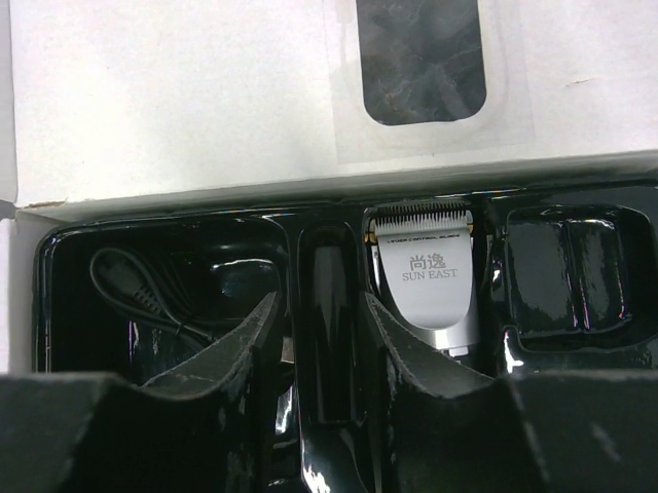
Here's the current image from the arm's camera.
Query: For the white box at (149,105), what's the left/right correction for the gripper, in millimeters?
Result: Left 67 millimeters.
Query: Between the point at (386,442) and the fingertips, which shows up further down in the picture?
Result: The point at (386,442).
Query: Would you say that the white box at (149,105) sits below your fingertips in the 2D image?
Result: No.
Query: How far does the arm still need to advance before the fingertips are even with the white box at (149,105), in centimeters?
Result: 6.4 centimeters.
